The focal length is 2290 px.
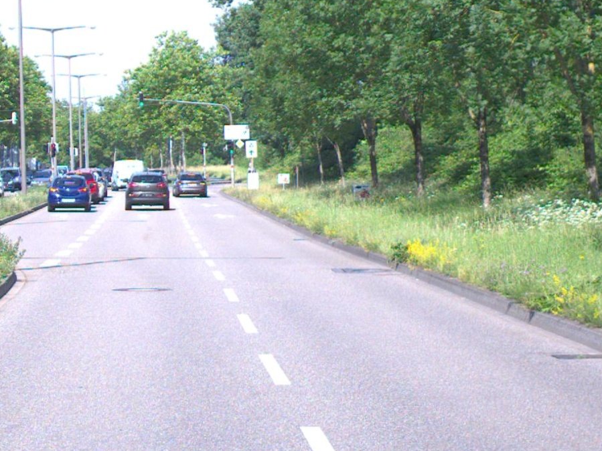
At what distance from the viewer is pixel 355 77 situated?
72.9 metres

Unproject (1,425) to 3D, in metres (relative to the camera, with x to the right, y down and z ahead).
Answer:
(-1.90, 1.26, 14.52)

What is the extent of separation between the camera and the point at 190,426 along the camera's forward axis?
47.5ft

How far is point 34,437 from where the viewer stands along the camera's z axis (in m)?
13.7

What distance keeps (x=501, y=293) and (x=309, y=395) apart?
40.7 feet

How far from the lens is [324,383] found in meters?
17.6

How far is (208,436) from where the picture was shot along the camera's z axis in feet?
45.3

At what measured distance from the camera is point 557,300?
2500 centimetres

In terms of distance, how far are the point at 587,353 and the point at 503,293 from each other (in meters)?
7.86

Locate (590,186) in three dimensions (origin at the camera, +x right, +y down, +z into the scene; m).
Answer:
(6.60, -0.88, 52.68)

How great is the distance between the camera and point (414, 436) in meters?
13.9

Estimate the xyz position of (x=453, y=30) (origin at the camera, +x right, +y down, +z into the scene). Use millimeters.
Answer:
(2982, -3816, 45302)

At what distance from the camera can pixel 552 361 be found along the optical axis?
19937 mm

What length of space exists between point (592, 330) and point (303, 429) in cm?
843

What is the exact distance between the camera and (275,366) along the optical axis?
19045 millimetres

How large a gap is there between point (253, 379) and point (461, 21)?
25484 mm
